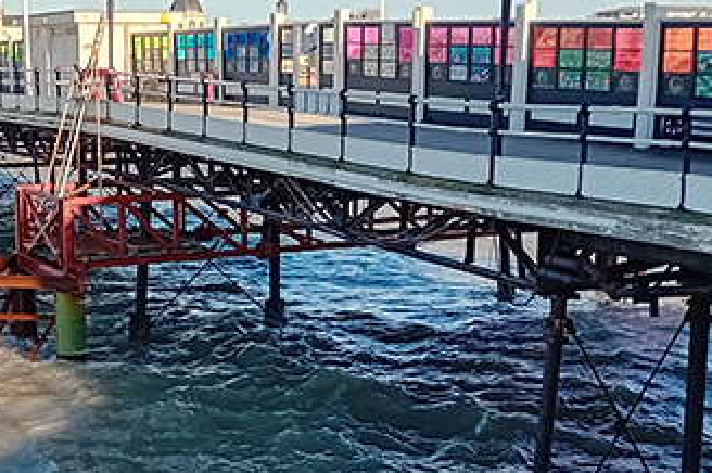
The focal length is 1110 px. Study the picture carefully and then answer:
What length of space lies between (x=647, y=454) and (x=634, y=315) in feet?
30.0

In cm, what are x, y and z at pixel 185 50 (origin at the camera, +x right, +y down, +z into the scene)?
(-590, -643, 3816)

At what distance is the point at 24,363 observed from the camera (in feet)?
67.5

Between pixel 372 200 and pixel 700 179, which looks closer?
pixel 700 179

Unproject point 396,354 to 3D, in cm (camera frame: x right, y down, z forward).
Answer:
(77, 234, 2228)

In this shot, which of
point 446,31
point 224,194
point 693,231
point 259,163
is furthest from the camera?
point 446,31

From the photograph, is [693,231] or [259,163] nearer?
[693,231]

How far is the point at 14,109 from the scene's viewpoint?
27368 mm

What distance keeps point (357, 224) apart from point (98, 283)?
13352 mm

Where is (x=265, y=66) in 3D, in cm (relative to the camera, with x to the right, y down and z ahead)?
(-269, -505, 3296)

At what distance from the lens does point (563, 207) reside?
39.8 feet

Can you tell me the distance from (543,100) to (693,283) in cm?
1018

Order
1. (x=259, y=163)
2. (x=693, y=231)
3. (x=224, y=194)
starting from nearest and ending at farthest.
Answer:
1. (x=693, y=231)
2. (x=259, y=163)
3. (x=224, y=194)

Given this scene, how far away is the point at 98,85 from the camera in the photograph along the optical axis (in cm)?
2372

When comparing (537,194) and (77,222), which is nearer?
(537,194)

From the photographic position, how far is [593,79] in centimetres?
2143

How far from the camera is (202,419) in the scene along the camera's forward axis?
17.7 m

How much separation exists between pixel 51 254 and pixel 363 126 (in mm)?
6624

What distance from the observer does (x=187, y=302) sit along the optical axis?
26119 millimetres

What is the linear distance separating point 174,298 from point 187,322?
181 cm

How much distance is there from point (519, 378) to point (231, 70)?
1728 centimetres

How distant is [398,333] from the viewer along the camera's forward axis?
24.0 m

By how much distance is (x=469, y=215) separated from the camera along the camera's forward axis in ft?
47.8
